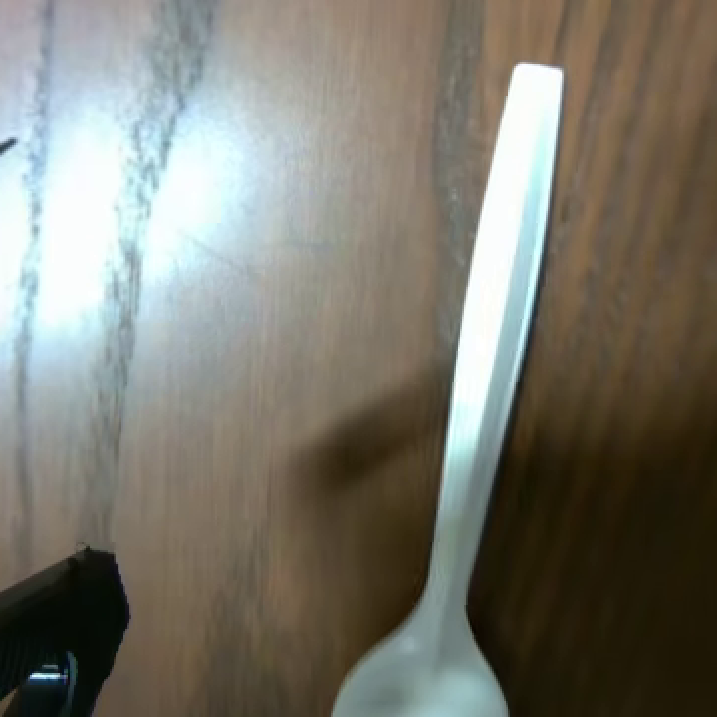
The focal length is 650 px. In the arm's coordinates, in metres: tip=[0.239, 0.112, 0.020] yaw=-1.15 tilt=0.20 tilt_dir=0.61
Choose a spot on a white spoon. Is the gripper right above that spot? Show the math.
White spoon: at (423, 676)
Spot straight below the gripper: (418, 485)
Error right in the picture ≈ 0.001 m
Error up in the picture ≈ -0.043 m
Picture right, in the arm's axes = (cos(yaw), sin(yaw)) = (cos(-1.15), sin(-1.15)) = (0.408, -0.913)
Picture up, in the arm's axes = (-sin(yaw), cos(yaw)) = (0.913, 0.408)
Move = error right * picture right + error up * picture up = 0.001 * (0.408, -0.913) + (-0.043) * (0.913, 0.408) = (-0.039, -0.018) m
Goal = tip + move = (0.239, 0.112) + (-0.039, -0.018) = (0.200, 0.094) m
Length of the move = sqrt((-0.039)^2 + (-0.018)^2) = 0.043 m
Lined up (within 0.02 m)? 0.043 >= 0.02, so no
